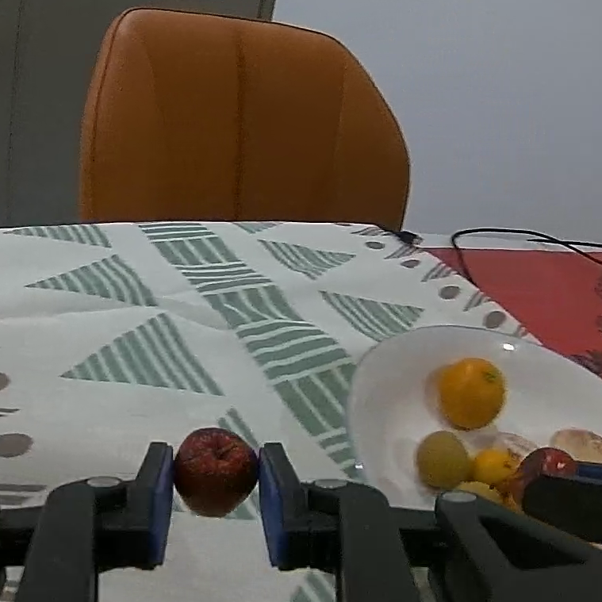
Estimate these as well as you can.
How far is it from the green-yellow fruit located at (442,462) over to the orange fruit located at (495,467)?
about 26 mm
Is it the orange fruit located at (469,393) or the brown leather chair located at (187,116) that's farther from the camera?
the brown leather chair
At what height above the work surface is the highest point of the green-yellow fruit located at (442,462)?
about 24 mm
